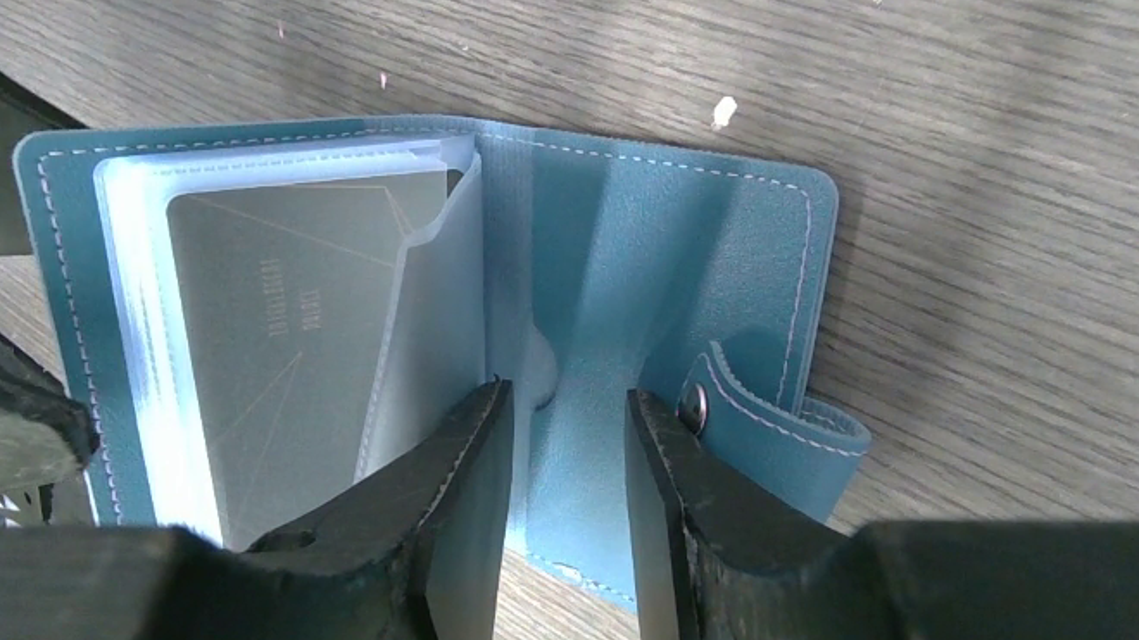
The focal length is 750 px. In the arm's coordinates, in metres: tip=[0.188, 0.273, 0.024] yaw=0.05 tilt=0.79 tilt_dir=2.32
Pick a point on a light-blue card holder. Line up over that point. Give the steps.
Light-blue card holder: pixel (311, 273)
Spot straight below the gripper: (581, 392)
Error right in the image ≈ -0.033 m
Error up in the image ≈ 0.029 m
Image right, in the arm's axes = (cos(yaw), sin(yaw)) = (cos(0.05), sin(0.05)) = (0.999, 0.050)
Image up, in the arm's axes = (-sin(yaw), cos(yaw)) = (-0.050, 0.999)
Move = error right × image right + error up × image up = -0.033 × (0.999, 0.050) + 0.029 × (-0.050, 0.999) = (-0.034, 0.027) m
Target = tip + move = (0.188, 0.273) + (-0.034, 0.027) = (0.154, 0.300) m
Distance to move = √((-0.034)² + 0.027²) = 0.043 m
Lined up before moving (within 0.02 m)? 0.043 ≥ 0.02, so no
